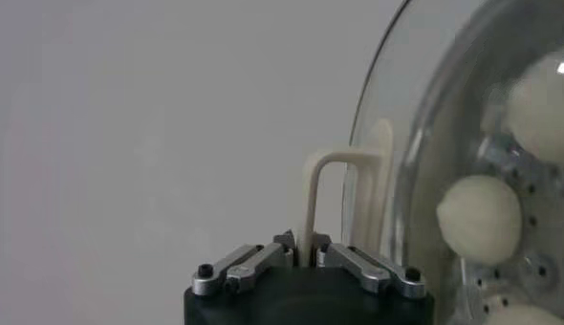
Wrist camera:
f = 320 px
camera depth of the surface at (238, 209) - 20.1 inches.
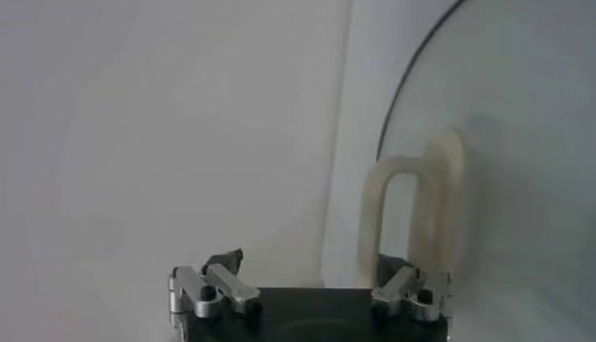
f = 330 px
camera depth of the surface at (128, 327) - 20.5 inches.
